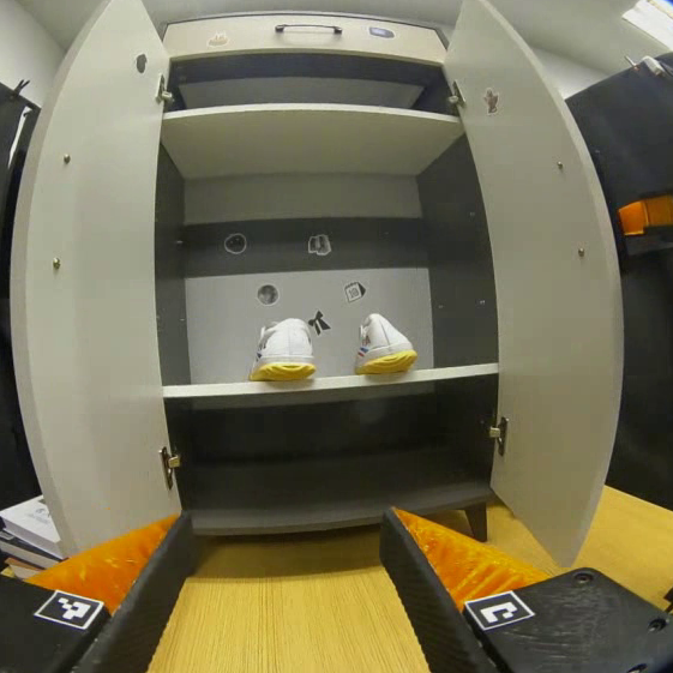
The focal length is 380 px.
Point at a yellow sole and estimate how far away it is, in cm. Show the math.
Location: (395, 362)
Edges: (355, 371), (416, 358)
Apparent span = √((416 − 355)² + (371 − 358)²) = 62 px
Physical span ≈ 7.4 cm
Distance = focal length × physical span / apparent span = 380 × 7.4 / 62 = 45.4 cm
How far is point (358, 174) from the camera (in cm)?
69.1
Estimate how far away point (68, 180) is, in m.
0.230
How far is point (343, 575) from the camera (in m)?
0.444
